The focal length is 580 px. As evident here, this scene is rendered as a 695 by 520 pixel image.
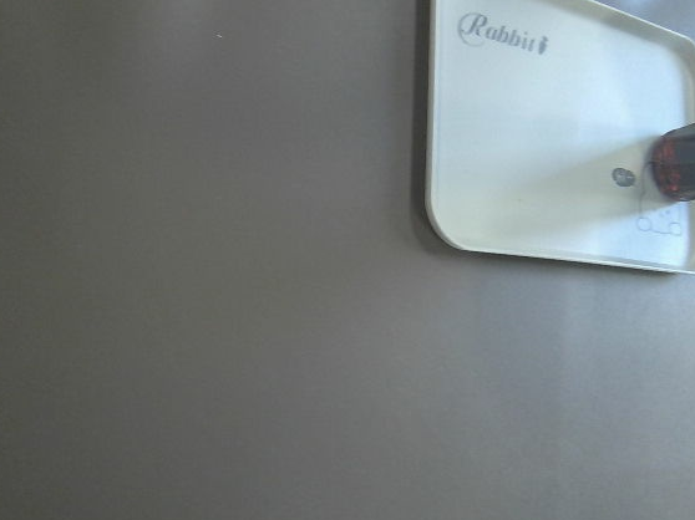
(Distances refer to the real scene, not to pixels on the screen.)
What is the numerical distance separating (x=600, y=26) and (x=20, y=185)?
445mm

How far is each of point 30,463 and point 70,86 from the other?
0.200 m

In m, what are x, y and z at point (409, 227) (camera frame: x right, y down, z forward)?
(0.041, -0.022, 0.386)

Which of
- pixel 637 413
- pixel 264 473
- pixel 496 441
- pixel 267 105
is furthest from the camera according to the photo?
pixel 637 413

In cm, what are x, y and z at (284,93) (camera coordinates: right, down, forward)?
(-4.0, -10.4, 36.6)

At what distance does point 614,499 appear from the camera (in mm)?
416

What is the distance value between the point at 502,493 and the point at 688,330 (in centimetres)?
21.8

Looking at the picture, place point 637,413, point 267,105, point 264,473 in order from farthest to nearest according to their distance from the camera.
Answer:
point 637,413 → point 267,105 → point 264,473

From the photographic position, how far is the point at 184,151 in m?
0.337

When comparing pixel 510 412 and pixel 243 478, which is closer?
pixel 243 478

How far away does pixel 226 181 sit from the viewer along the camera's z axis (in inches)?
13.51

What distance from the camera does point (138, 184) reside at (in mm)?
324

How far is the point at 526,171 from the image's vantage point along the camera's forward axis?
1.404 feet

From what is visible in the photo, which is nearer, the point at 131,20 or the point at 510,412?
the point at 131,20

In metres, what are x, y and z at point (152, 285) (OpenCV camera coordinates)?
(-0.108, 0.014, 0.319)

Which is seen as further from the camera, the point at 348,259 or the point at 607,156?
the point at 607,156

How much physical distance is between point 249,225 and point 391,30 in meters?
0.175

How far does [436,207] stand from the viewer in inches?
15.50

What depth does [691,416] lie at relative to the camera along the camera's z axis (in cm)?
45.8

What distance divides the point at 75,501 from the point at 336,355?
0.523 feet

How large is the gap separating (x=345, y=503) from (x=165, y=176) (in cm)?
21.8

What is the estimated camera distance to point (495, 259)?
16.07 inches

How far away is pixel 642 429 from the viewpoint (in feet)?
1.431
